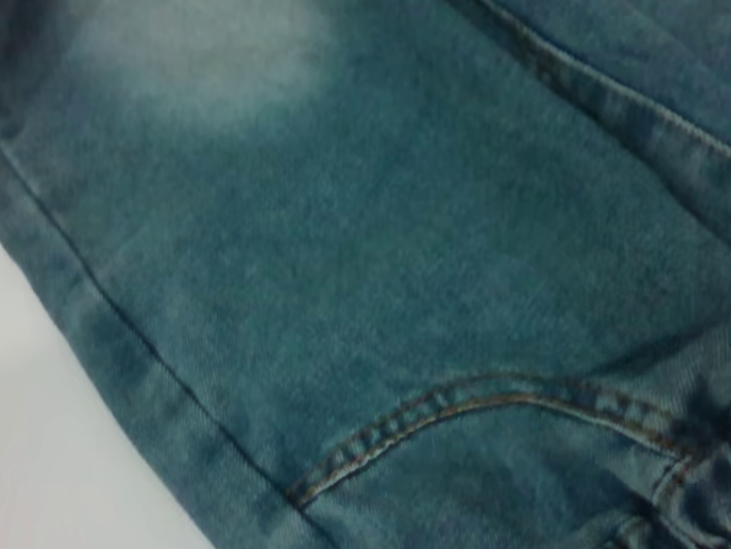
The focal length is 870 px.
What is the depth value of the spot at 155,67 (millimetres)? Leave out the unit. 328
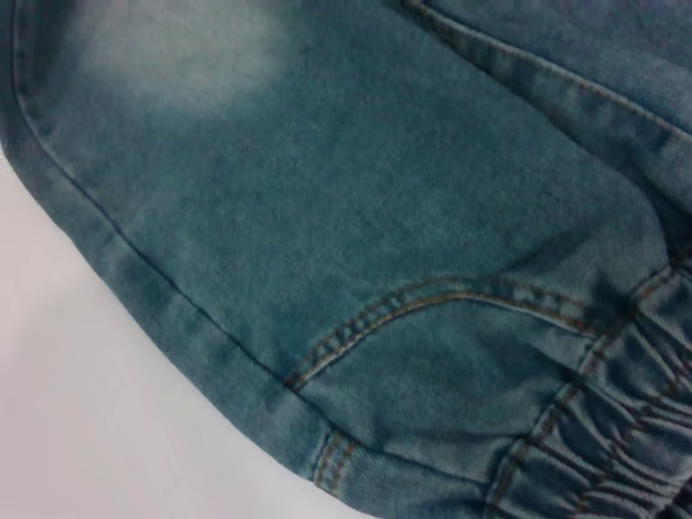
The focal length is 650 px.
What is the depth value of the spot at 433,391 (millimetres)? Leave out the unit. 225
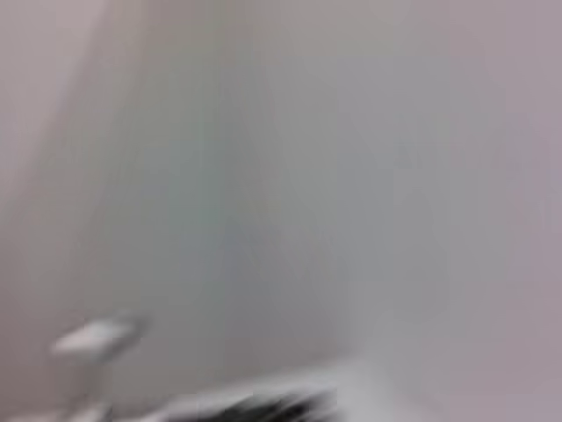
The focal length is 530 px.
What is the depth value of the spot at 404,394 (millimetres)? Leave out the unit. 714
